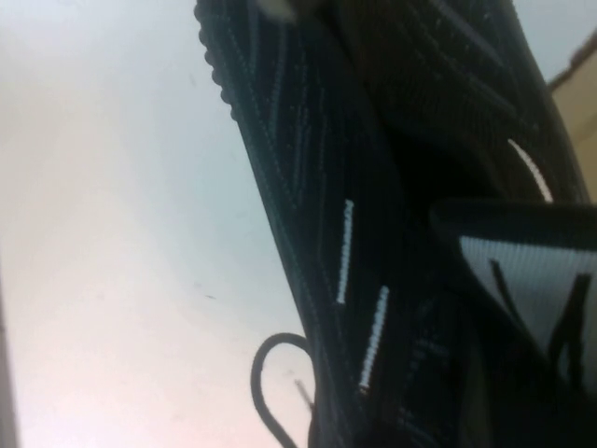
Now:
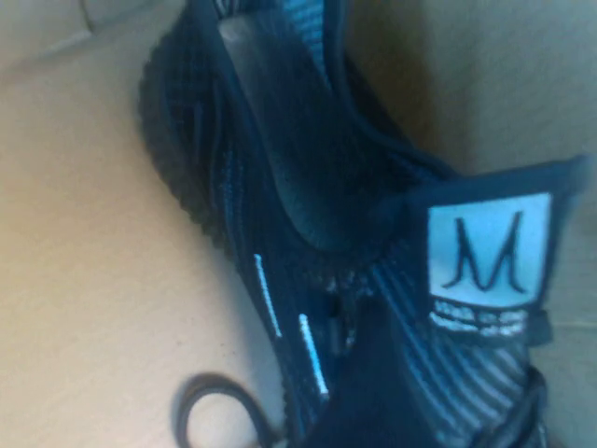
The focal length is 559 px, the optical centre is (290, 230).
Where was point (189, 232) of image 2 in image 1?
out of view
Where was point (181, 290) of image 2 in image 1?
out of view
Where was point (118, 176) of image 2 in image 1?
out of view
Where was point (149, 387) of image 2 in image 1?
out of view
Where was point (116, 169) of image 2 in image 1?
out of view
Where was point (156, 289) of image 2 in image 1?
out of view
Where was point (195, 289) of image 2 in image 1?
out of view
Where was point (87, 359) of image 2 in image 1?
out of view
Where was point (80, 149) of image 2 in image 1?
out of view
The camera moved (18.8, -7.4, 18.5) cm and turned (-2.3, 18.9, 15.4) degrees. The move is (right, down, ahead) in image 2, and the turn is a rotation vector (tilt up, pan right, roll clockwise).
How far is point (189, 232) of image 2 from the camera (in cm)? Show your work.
Match in image 1: out of view, so can't triangulate
Estimated depth ≈ 22.3 cm
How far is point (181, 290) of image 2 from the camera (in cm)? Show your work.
Match in image 1: out of view, so can't triangulate
Estimated depth ≈ 22.0 cm
